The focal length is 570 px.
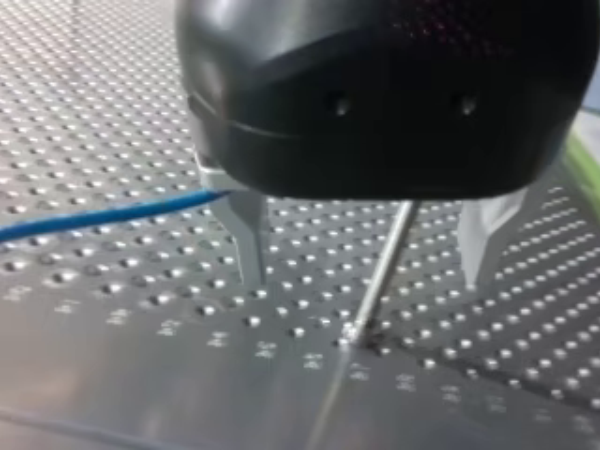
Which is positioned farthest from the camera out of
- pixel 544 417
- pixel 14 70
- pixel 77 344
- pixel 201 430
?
pixel 14 70

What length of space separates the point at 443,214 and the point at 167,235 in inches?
7.36

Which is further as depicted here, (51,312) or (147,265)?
(147,265)

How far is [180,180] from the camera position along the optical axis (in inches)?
13.27

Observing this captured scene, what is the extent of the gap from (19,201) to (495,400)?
0.238m

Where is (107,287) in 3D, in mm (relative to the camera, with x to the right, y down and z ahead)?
(-81, 27, 243)

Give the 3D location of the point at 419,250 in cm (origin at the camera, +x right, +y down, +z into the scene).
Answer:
(7.0, 1.5, 33.0)

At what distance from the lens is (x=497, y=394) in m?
0.240

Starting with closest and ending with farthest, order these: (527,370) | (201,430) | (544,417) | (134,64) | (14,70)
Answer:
(201,430), (544,417), (527,370), (14,70), (134,64)

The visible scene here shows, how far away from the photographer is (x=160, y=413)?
0.194 m

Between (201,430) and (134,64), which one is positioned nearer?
(201,430)

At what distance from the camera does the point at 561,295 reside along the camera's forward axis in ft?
1.065

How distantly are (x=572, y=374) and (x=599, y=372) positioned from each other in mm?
17

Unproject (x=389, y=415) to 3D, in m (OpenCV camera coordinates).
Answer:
(0.034, 0.073, 0.216)

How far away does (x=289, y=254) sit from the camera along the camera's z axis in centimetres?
29.6

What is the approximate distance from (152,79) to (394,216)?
0.781 feet

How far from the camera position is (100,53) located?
497mm

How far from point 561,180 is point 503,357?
28.3cm

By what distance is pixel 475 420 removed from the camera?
8.82 inches

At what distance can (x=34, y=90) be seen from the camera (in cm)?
39.8

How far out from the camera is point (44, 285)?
0.236 meters

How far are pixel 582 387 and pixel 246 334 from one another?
0.514 ft

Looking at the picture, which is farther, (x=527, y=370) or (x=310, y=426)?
(x=527, y=370)
